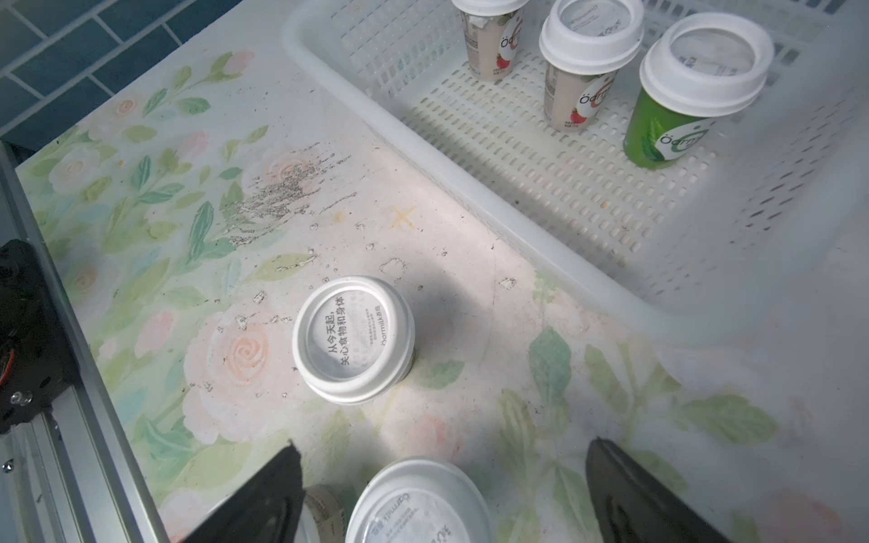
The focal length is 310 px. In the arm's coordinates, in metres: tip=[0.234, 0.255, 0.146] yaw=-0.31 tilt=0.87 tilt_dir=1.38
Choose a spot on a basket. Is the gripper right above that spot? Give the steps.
Basket: pixel (776, 176)
Spot straight below the gripper: (466, 435)
Error right in the picture ≈ 0.201 m
Error up in the picture ≈ 0.141 m
Picture right, in the arm's axes = (cos(yaw), sin(yaw)) = (cos(-0.31), sin(-0.31)) = (0.952, -0.305)
Picture up, in the arm's axes = (-sin(yaw), cos(yaw)) = (0.305, 0.952)
Move = error right × picture right + error up × picture up = 0.201 × (0.952, -0.305) + 0.141 × (0.305, 0.952) = (0.234, 0.073) m
New position = tip + move = (0.234, 0.255) + (0.234, 0.073) = (0.468, 0.328) m
Distance to move = √(0.234² + 0.073²) = 0.245 m
Lined up (within 0.02 m)? 0.245 ≥ 0.02, so no
